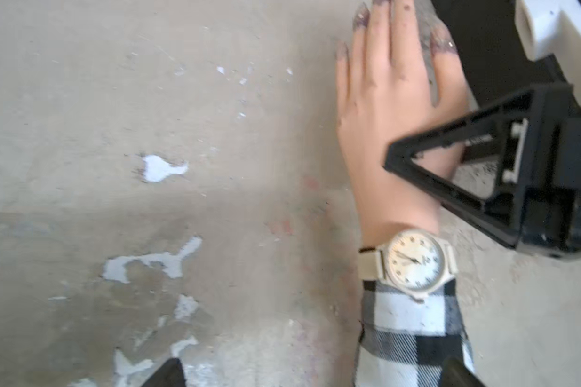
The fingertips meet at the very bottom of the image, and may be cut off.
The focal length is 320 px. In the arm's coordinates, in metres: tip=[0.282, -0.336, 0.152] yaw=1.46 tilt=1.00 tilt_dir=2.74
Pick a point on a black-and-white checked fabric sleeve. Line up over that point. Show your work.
Black-and-white checked fabric sleeve: pixel (410, 359)
Spot straight below the gripper: (230, 372)
Offset right in the picture ≈ 0.077 m
Offset up in the picture ≈ 0.006 m
Picture right, in the arm's axes = (cos(yaw), sin(yaw)) = (cos(1.46), sin(1.46)) = (0.111, 0.994)
Picture up, in the arm's axes = (-sin(yaw), cos(yaw)) = (-0.994, 0.111)
Move = offset right · picture right + offset up · picture up = 0.077 · (0.111, 0.994) + 0.006 · (-0.994, 0.111) = (0.003, 0.077) m
New position = tip + move = (0.282, -0.336) + (0.003, 0.077) = (0.285, -0.259) m
Distance to move = √(0.003² + 0.077²) = 0.077 m
Lined up before moving (within 0.02 m)? 0.077 ≥ 0.02, so no
